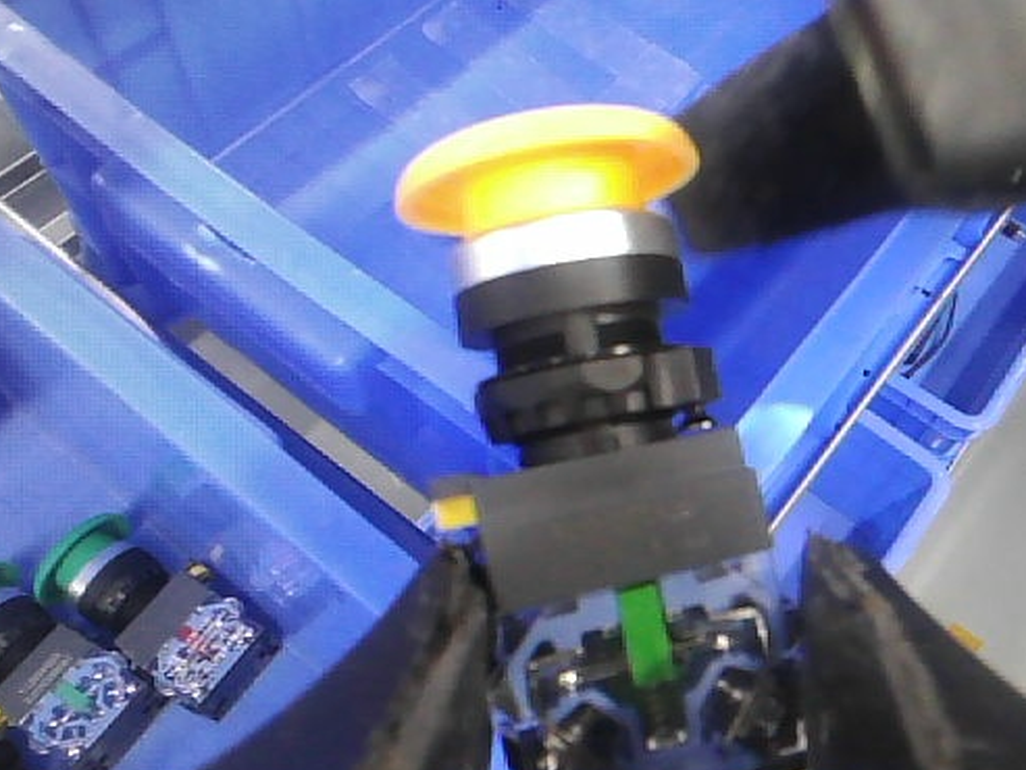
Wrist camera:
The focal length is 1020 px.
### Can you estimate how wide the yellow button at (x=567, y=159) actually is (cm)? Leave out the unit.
1

